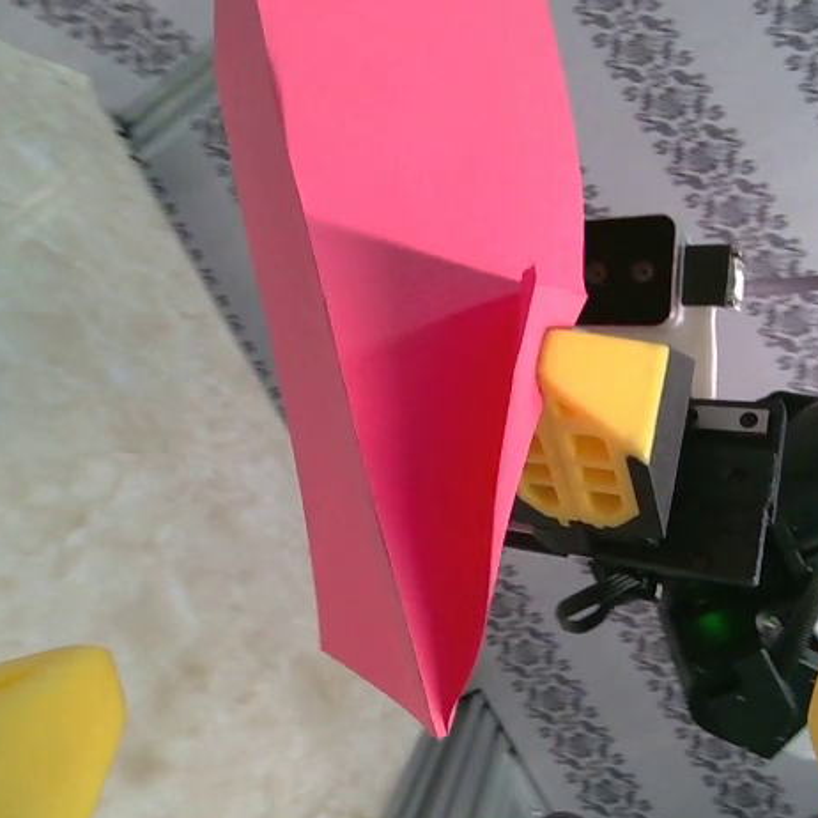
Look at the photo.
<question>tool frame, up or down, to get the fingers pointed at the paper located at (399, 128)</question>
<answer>Up</answer>
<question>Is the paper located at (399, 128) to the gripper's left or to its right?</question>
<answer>Left</answer>
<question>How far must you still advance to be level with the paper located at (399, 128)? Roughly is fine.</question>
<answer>0.08 m</answer>
